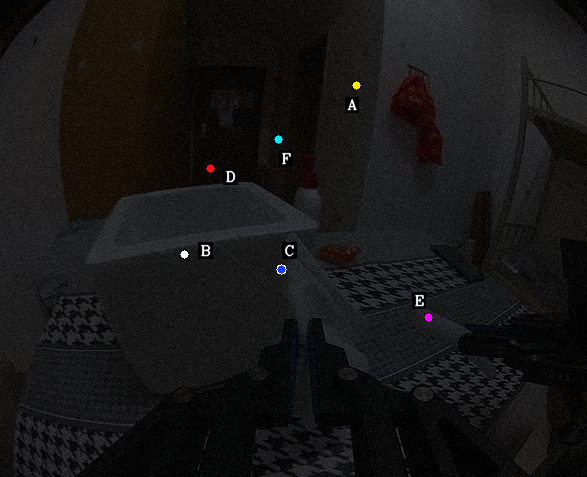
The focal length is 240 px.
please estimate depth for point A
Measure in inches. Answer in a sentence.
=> The camera is separated from point A by 53.8 inches.
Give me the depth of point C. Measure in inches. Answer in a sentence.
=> The z-distance from the camera to point C is 7.4 inches.
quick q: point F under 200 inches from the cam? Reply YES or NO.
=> YES
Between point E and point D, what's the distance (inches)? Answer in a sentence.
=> The direct distance between point E and point D works out to 151.1 inches.
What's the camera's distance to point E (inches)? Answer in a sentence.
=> From where the picture was taken, point E is about 6.4 inches away.
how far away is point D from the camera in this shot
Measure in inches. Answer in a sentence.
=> Point D appears at a camera distance of 139.6 inches.
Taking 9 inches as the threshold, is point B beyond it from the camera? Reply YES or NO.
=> NO
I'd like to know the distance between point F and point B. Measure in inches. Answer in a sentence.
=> Measured in 3D, the distance from point F to point B is 130.4 inches.
